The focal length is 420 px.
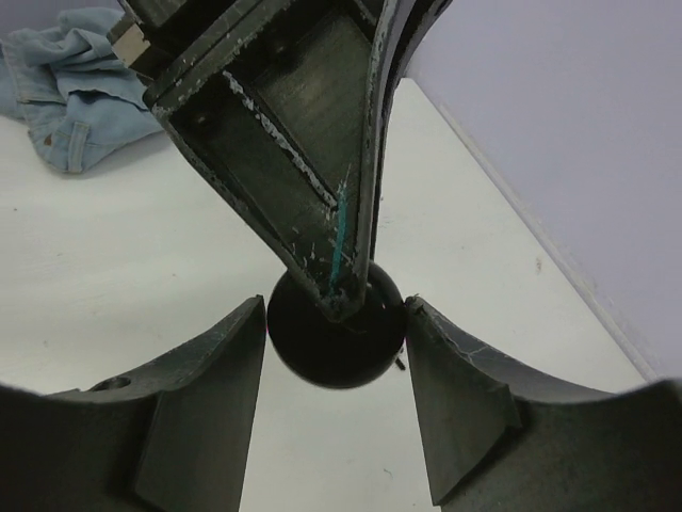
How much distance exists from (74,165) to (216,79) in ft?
1.387

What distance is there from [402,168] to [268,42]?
55.0cm

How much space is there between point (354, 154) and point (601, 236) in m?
0.565

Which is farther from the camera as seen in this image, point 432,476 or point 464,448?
point 432,476

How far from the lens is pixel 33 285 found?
1.251ft

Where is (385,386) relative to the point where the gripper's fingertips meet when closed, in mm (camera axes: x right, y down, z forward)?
(47, 116, 276)

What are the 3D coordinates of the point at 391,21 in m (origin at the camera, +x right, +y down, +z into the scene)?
(0.013, -0.059, 0.104)

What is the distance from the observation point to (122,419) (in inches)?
2.02

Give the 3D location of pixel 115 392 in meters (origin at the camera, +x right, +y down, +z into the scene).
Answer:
(-0.037, 0.022, 0.069)

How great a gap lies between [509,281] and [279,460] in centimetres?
38.3

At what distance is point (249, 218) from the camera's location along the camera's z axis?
125 mm

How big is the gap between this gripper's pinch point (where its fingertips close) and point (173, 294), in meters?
0.314

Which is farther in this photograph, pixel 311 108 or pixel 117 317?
pixel 117 317

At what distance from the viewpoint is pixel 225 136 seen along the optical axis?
12.5 centimetres

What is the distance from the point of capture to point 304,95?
0.121 m

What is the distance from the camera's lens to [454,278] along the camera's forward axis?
54.2cm

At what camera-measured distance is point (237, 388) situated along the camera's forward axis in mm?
108

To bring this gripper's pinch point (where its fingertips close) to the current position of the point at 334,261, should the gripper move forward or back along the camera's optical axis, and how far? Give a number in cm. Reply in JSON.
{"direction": "back", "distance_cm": 2.1}

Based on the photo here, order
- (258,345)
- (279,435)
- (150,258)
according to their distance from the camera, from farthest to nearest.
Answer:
1. (150,258)
2. (279,435)
3. (258,345)

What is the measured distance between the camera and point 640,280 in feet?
1.742

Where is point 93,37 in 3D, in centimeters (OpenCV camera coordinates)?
(-29.4, -26.1, 48.9)

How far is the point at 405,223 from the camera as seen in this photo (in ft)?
1.885

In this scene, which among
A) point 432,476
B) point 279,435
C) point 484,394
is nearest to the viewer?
point 484,394

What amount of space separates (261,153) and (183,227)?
1.222 feet

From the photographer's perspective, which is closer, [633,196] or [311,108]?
[311,108]

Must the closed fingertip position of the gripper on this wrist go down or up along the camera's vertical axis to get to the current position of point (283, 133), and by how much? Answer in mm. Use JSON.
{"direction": "up", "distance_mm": 53}
